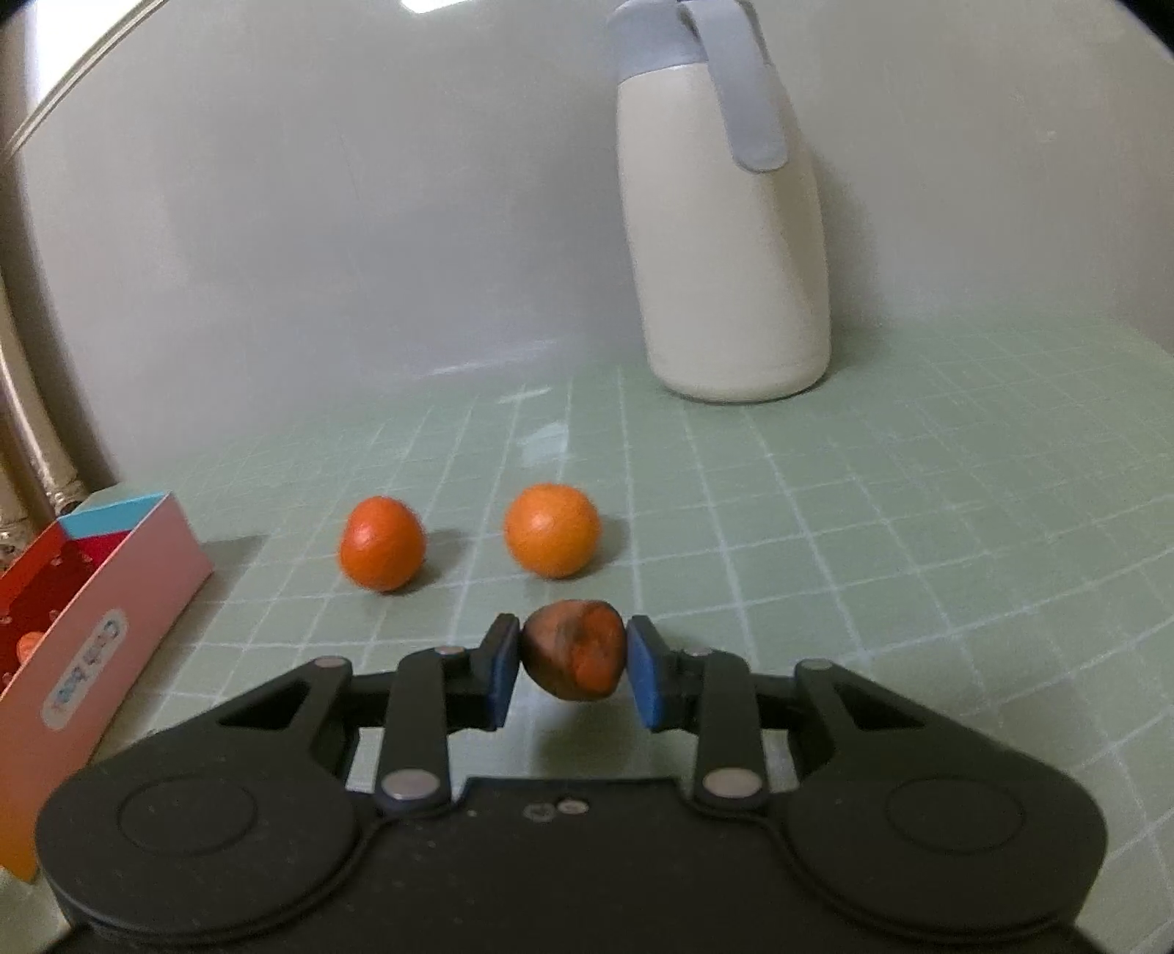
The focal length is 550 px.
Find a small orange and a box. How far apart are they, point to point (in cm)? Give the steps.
Small orange: at (552, 521), depth ≈ 20.5 cm
Box: at (108, 577), depth ≈ 19.5 cm
Difference in the image plane ≈ 22.5 cm
Depth difference = 20.5 - 19.5 = 1.0 cm
Distance = √(difference in the image plane² + depth difference²) = √(22.5² + 1.0²) = 22.5 cm
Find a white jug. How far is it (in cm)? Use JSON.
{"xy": [723, 223], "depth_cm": 25.8}
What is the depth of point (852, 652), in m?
0.155
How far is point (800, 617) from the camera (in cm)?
17.3
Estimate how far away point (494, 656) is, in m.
0.105
